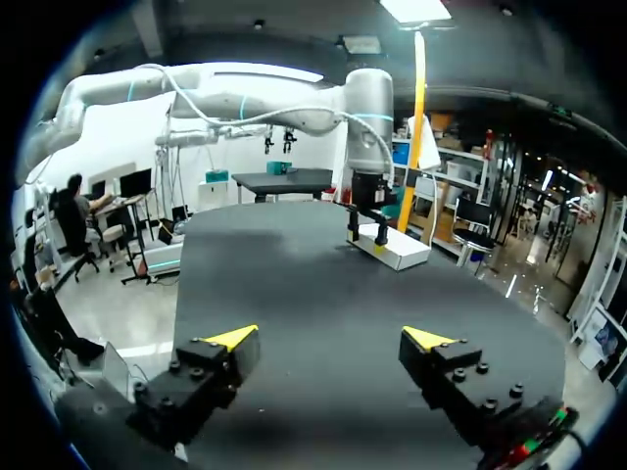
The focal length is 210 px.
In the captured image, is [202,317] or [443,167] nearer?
[202,317]

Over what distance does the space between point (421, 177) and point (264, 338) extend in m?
2.966

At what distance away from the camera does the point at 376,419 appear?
0.543 feet

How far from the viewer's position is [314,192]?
171.9 cm

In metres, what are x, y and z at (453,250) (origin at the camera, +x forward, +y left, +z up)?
(2.375, -1.669, 0.015)

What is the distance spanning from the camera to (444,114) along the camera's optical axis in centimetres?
200.6

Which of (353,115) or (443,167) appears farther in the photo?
(443,167)

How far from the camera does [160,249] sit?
4.241 feet

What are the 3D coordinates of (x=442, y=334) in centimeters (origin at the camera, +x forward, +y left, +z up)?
(29.0, -19.5, -14.2)

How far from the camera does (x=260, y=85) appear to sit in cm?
236.6

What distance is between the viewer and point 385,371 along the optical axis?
22.8 cm

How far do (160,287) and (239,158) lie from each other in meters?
2.219

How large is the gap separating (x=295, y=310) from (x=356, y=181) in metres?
0.298

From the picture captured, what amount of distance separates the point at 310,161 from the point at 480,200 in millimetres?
2811

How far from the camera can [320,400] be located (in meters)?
0.186

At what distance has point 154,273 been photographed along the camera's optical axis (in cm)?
131.7

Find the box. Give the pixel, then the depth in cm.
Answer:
(401, 251), 48.2 cm

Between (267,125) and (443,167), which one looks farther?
(443,167)
